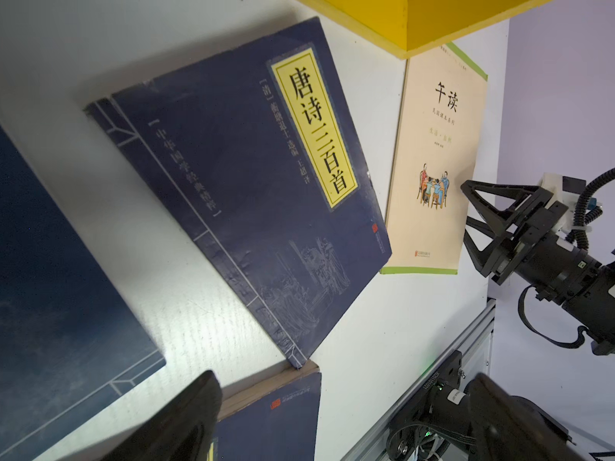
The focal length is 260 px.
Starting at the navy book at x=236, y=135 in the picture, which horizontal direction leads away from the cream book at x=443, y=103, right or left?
Left
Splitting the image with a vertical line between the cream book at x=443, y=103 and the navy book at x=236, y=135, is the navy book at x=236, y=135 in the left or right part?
Left
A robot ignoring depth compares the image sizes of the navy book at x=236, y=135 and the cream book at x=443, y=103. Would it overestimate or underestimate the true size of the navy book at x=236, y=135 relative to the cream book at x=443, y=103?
Overestimate
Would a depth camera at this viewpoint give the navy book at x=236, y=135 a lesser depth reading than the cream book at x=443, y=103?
Yes
